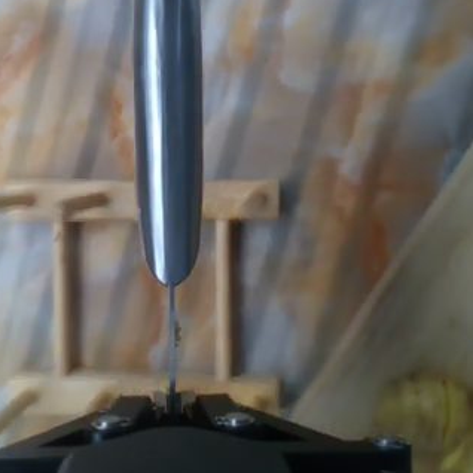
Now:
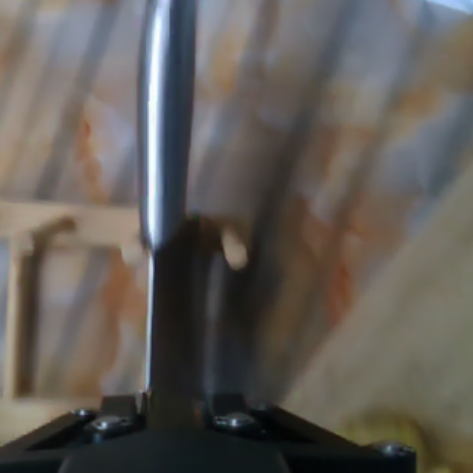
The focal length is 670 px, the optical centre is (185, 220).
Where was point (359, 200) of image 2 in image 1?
[387, 155]
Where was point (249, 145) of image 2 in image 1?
[274, 110]
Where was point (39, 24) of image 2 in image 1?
[68, 10]
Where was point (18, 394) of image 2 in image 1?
[69, 371]
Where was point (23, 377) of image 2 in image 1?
[72, 354]
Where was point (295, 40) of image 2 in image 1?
[312, 5]
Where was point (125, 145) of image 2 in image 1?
hidden
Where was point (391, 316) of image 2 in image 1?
[428, 266]
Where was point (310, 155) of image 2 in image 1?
[335, 115]
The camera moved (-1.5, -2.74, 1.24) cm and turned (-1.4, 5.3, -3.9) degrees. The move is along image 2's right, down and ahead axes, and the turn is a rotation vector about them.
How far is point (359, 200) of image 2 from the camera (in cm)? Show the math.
In image 1: (387, 155)
Lens distortion: small
Without the rotation = (387, 155) rotated by (1.4, -5.3, 3.9) degrees = (326, 152)
Parallax in y = 152 - 200 = -48 px
Pixels from centre = 152 - 220 = -68 px
Depth = (focal length * move down - pixels from centre * move ahead) / parallax = (670 * (-2.74) - (-68) * 1.24) / (-48) = (-1835.8 - (-84.32)) / (-48) = -1751.48 / (-48) = 36.5 cm
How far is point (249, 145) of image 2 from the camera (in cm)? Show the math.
In image 1: (274, 110)
Lens distortion: small
Without the rotation = (274, 110) rotated by (1.4, -5.3, 3.9) degrees = (220, 98)
Parallax in y = 98 - 145 = -47 px
Pixels from centre = 98 - 220 = -122 px
Depth = (focal length * move down - pixels from centre * move ahead) / parallax = (670 * (-2.74) - (-122) * 1.24) / (-47) = (-1835.8 - (-151.28)) / (-47) = -1684.52 / (-47) = 35.8 cm
